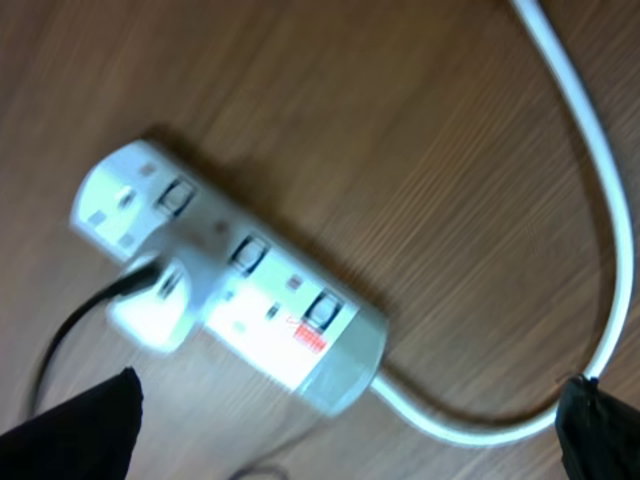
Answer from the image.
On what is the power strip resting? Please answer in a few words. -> On a brown wood-grained surface
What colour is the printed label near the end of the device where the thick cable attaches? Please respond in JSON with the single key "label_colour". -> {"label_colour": "red"}
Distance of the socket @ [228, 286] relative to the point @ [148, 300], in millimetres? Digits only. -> 44
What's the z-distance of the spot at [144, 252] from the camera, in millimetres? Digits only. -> 229
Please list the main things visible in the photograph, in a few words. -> Power strip, plug, white cable, black cable, gripper fingers
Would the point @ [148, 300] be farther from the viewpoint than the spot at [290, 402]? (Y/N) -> N.
